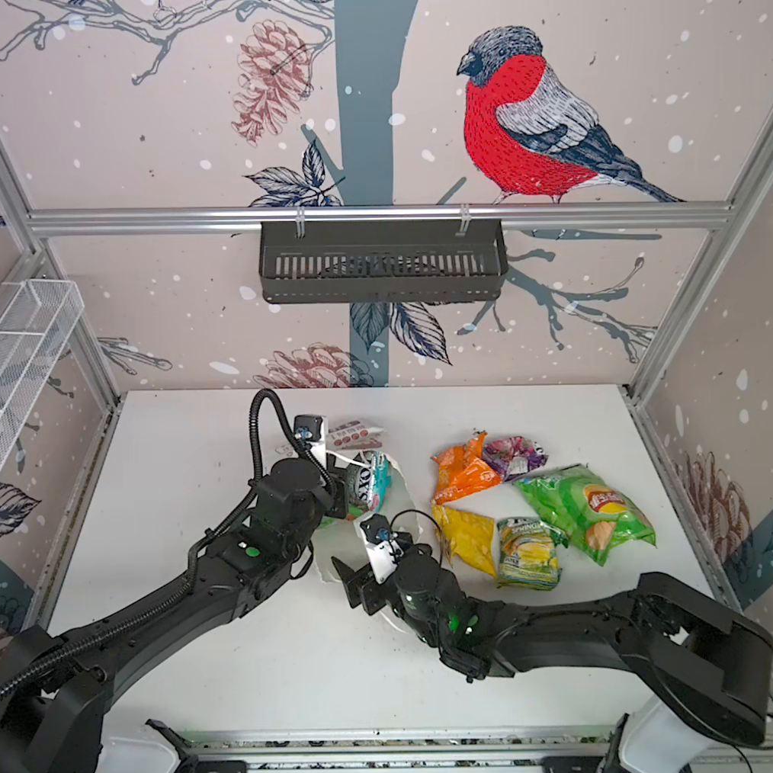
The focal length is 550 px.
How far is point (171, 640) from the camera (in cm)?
62.1
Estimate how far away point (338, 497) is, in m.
0.73
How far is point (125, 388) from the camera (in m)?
1.25
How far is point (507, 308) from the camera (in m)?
1.12
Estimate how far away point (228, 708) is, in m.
0.84
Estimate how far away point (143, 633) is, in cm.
48.4
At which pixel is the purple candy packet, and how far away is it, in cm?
(501, 450), 103.6 cm
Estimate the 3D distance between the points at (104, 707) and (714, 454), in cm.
105.8
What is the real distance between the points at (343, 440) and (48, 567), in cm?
59.3
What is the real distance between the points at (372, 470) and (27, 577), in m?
0.63
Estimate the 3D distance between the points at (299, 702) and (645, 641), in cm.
53.0
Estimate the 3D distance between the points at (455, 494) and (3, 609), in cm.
78.6
